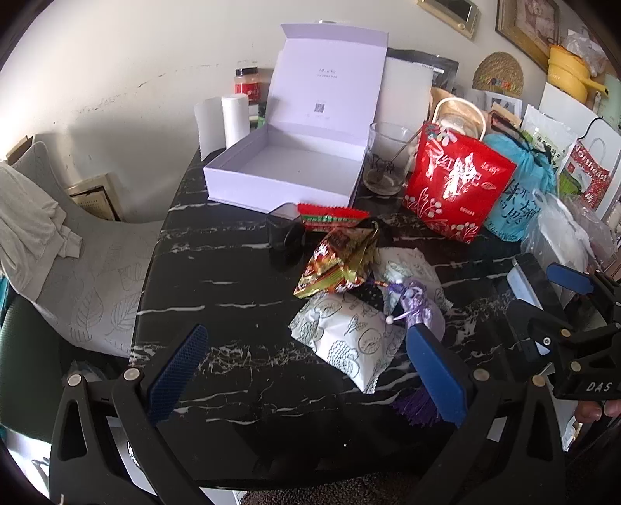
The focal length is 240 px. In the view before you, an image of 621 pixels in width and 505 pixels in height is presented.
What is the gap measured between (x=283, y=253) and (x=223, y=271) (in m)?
0.091

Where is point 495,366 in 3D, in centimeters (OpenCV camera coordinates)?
(27.0, 16.5, 23.6)

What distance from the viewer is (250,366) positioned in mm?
242

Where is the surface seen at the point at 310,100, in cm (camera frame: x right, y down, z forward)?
(0.5, -36.6, 49.2)

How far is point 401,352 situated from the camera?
256mm

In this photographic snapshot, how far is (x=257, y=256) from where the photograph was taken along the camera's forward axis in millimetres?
346

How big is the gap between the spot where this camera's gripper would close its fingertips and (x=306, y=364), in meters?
0.148

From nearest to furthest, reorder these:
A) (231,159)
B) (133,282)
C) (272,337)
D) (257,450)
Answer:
(257,450), (272,337), (231,159), (133,282)

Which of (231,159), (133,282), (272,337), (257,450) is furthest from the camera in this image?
(133,282)

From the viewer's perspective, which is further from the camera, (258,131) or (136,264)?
(136,264)

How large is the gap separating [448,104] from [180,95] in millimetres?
810

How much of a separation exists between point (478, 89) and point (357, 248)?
776 millimetres

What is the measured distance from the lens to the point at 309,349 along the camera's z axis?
259 mm

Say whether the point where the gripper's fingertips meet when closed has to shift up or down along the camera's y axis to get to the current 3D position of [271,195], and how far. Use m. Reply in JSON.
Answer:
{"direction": "up", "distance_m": 0.128}

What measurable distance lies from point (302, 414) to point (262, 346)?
0.091 metres

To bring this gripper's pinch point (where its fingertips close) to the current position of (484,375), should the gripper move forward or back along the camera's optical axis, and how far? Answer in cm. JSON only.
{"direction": "back", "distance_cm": 7.2}

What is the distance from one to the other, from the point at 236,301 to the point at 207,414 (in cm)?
15.0

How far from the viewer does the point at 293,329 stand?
0.227 metres

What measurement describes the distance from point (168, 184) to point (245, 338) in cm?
84.8

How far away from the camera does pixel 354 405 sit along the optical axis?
21.7 cm

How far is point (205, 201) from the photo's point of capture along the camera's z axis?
1.383 feet

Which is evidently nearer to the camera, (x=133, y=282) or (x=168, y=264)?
(x=168, y=264)

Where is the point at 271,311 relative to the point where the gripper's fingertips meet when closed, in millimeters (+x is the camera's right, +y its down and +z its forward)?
(-46, 38, 160)

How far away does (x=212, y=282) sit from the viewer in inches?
12.26

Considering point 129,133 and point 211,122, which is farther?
point 129,133

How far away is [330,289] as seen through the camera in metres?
0.252

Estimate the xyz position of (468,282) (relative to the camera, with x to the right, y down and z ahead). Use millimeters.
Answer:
(268, 51, 334)
